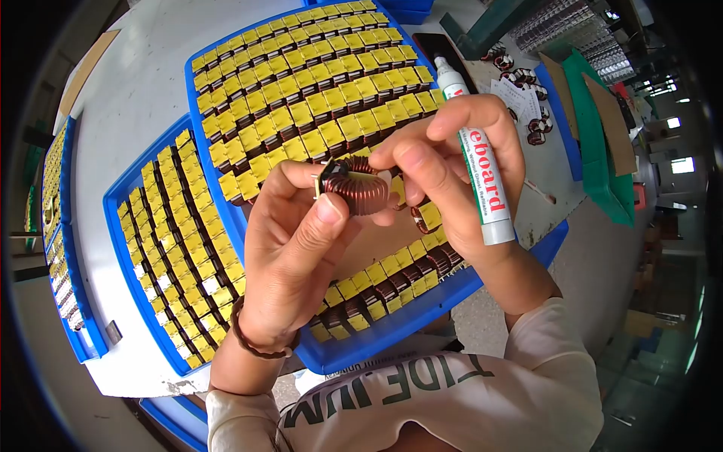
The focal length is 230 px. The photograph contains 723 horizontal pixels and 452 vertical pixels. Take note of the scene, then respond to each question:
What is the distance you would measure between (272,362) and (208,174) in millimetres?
194

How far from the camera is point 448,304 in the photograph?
0.769 ft

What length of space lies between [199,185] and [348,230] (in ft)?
0.66

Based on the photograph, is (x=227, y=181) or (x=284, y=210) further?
(x=227, y=181)

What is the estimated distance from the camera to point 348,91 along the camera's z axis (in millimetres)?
212

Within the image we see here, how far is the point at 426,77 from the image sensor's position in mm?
229

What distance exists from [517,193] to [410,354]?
0.32 metres

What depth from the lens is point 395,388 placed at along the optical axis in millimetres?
193

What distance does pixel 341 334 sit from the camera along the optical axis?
0.25m

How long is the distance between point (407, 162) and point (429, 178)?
0.044 ft

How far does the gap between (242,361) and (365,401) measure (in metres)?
0.12

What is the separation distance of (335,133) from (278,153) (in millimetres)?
57

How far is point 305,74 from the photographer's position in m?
0.20

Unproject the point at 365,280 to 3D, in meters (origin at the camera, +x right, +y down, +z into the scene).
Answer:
(-0.002, 0.063, 0.261)

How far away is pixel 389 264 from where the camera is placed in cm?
26.5

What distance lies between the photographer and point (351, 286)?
0.847ft

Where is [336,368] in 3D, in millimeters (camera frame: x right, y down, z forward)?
(-33, 150, 210)

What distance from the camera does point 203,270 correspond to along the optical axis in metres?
0.22

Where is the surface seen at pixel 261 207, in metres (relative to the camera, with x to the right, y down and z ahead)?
(-0.064, -0.011, 0.131)
